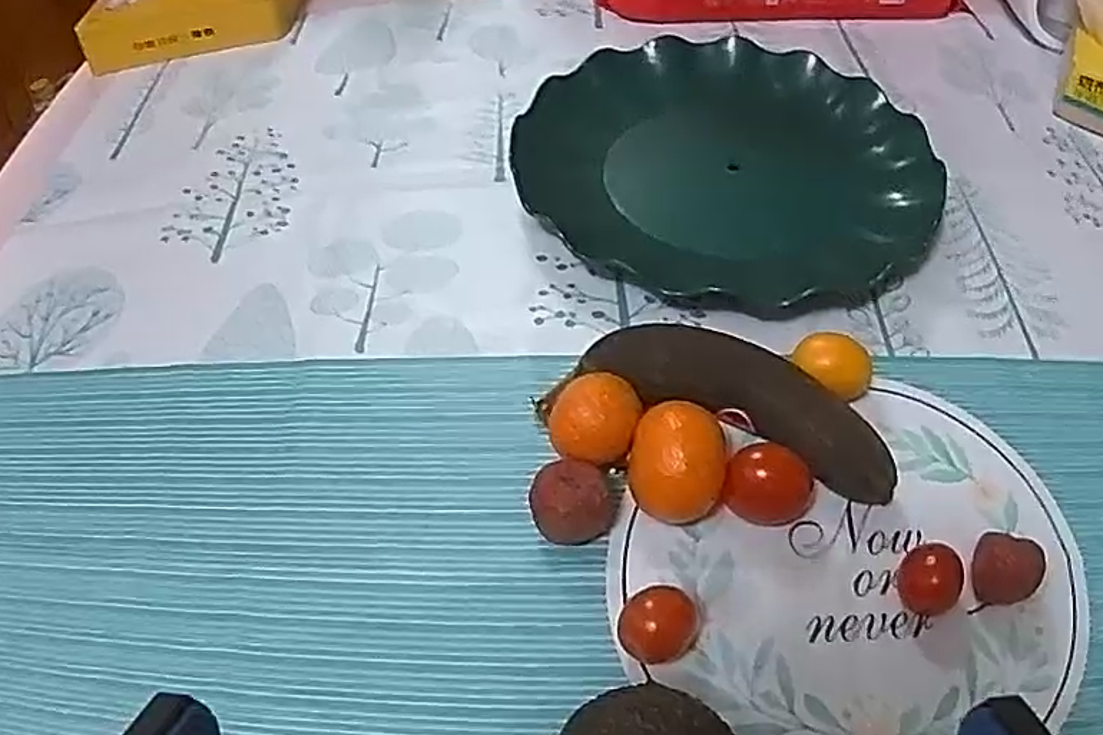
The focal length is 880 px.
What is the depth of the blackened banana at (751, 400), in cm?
37.4
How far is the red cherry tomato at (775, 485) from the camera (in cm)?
35.2
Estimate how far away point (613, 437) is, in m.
0.345
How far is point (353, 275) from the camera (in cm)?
44.4
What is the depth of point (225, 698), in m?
0.317
